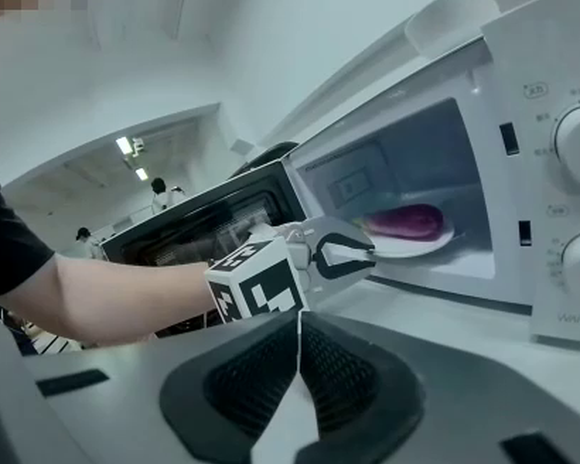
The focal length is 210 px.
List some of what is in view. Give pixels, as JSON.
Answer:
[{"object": "purple eggplant", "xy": [408, 222]}]

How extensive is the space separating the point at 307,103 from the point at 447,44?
176.2 centimetres

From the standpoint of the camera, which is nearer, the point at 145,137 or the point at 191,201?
the point at 191,201

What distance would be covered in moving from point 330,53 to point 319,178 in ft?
4.170

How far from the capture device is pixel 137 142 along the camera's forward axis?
3.450 meters

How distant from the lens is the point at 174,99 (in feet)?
6.496

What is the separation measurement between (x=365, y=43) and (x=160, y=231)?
53.90 inches

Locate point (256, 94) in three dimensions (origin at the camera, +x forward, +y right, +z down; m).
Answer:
(1.934, -0.360, -1.408)

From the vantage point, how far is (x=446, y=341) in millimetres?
185

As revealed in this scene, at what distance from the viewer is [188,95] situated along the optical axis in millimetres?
2052

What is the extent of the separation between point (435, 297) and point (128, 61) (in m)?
3.152

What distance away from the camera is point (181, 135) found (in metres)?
4.444

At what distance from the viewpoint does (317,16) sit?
3.277 ft

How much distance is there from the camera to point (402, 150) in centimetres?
43.6

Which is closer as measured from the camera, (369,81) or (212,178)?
(369,81)

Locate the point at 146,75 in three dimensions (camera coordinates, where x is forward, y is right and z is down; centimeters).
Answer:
(178.4, -163.5, -168.7)

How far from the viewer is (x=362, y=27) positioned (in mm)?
855
